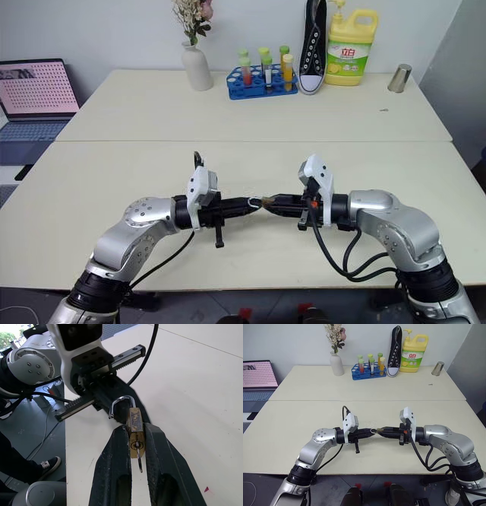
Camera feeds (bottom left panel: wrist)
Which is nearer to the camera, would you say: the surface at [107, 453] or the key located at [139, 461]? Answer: surface at [107, 453]
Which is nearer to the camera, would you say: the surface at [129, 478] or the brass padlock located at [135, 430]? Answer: surface at [129, 478]
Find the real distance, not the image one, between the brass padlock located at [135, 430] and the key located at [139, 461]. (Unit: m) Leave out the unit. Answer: 0.020
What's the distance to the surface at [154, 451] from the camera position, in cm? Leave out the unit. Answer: 6.9
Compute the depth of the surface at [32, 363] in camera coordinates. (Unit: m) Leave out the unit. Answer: 0.193
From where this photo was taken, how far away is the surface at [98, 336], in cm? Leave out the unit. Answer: 13.9
